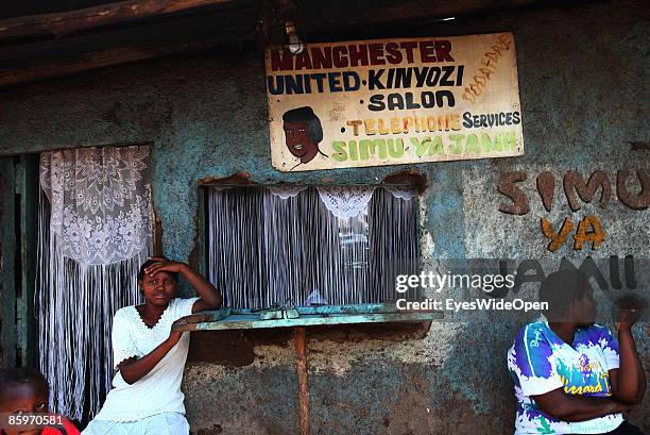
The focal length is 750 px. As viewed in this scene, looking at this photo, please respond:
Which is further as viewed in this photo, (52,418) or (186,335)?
(186,335)

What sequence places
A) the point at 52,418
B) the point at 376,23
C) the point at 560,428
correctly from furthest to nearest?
the point at 376,23 > the point at 560,428 > the point at 52,418

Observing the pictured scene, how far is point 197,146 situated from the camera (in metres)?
4.29

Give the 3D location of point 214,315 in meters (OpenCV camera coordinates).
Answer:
(-0.56, 0.49, 3.73)

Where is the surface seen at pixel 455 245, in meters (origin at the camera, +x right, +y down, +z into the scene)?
(0.76, 0.16, 4.34)

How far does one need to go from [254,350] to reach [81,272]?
3.64 ft

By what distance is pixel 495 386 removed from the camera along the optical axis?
4.29 meters

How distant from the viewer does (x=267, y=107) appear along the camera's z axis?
432 centimetres

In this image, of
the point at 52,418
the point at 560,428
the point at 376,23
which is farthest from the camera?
the point at 376,23

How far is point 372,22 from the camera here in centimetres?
416

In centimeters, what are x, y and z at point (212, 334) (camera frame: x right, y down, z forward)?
(-64, 66, 423)

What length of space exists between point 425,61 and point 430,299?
1393 millimetres

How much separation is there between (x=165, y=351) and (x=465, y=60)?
2.37 m

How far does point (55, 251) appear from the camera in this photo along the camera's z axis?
14.4 feet

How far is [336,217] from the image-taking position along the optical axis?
14.4 feet

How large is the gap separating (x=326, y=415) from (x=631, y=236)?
2.06 m

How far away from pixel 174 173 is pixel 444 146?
157 cm

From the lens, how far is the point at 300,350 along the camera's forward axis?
4145mm

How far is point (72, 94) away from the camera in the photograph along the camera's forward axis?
4305mm

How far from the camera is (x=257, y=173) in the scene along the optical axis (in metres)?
4.29

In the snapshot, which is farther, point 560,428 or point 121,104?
point 121,104

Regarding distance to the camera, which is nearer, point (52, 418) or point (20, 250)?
point (52, 418)

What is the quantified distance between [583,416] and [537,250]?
1.12m
